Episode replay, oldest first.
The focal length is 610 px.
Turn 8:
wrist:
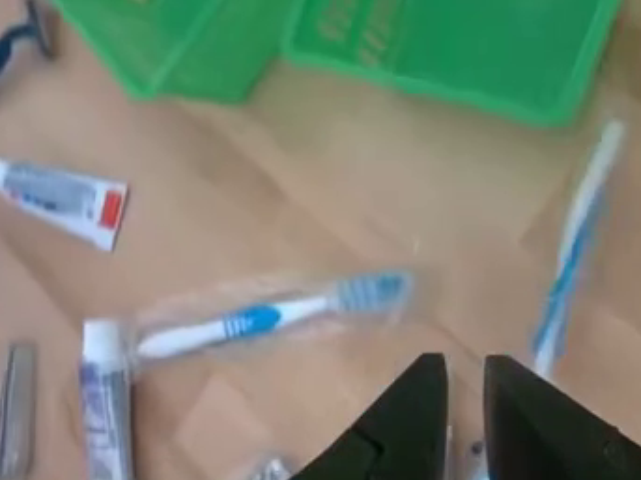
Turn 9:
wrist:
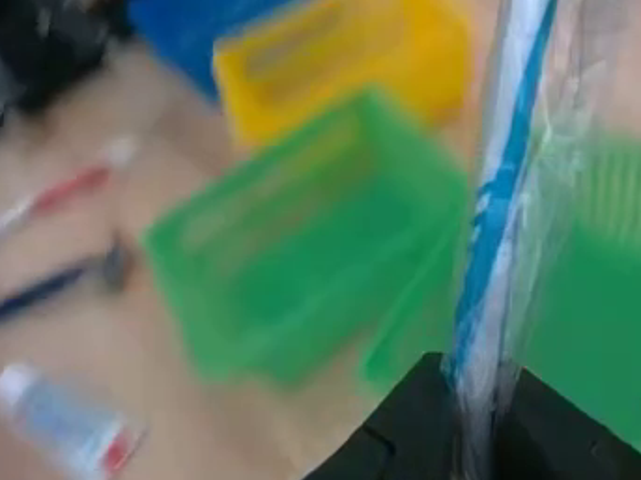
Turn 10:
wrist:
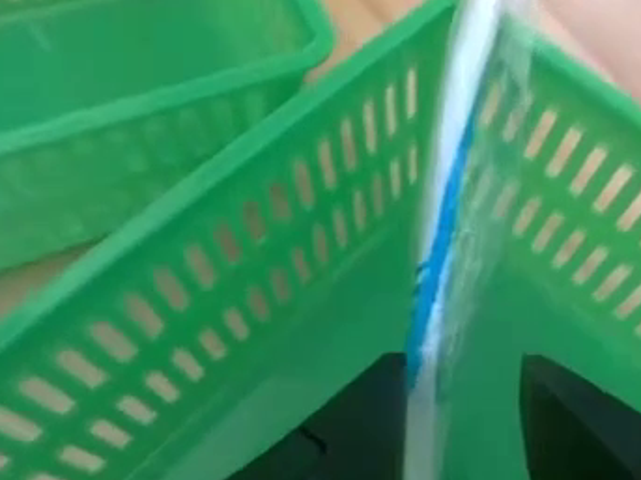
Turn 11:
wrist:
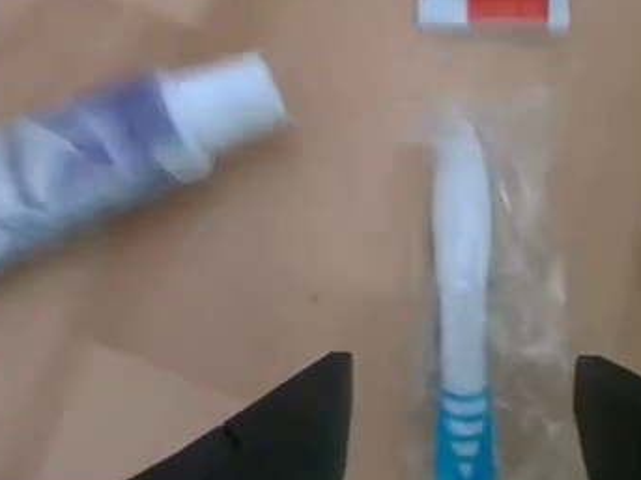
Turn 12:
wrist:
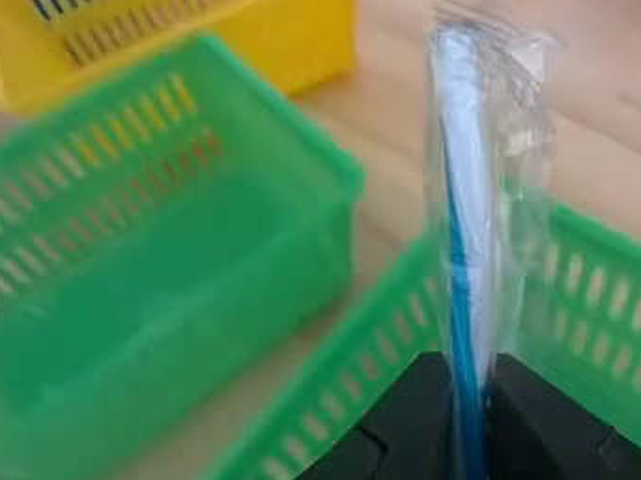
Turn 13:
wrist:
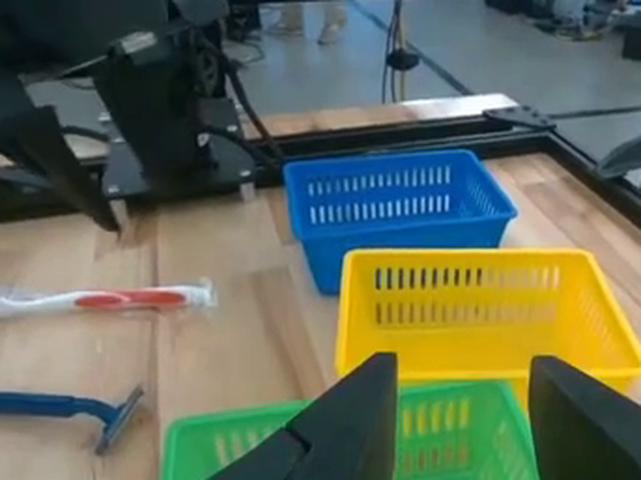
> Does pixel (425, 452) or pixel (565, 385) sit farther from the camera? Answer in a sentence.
I'd go with pixel (425, 452).
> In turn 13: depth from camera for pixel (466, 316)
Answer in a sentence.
The camera is 38.2 cm from pixel (466, 316).
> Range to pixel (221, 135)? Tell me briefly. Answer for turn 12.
Roughly 26.4 cm.
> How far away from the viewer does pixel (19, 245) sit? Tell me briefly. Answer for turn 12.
About 24.8 cm.
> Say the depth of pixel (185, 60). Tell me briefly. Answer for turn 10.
Roughly 20.0 cm.
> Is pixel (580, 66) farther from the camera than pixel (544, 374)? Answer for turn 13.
yes
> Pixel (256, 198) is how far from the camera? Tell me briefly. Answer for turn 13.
Close to 55.8 cm.
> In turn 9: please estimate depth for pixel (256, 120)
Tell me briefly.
Somewhere near 41.1 cm.
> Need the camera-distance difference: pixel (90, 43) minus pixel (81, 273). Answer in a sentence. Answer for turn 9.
It's 15.5 cm deeper.
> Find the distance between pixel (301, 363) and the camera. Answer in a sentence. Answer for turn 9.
The camera is 31.0 cm from pixel (301, 363).
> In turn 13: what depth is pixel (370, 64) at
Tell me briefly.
About 362.1 cm.
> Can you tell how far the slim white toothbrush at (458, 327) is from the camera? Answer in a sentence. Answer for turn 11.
The camera is 13.3 cm from the slim white toothbrush at (458, 327).
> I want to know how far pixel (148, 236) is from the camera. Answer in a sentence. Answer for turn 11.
That's 14.7 cm.
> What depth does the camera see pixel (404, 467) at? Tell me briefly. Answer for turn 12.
About 6.4 cm.
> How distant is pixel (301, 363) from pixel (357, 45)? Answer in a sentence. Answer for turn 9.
I get 24.6 cm.
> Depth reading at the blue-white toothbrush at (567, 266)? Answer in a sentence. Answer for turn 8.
I'd say 21.9 cm.
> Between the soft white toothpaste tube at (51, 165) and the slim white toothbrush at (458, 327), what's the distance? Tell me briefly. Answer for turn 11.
9.2 cm
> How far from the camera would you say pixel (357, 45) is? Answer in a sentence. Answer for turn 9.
It's about 44.5 cm away.
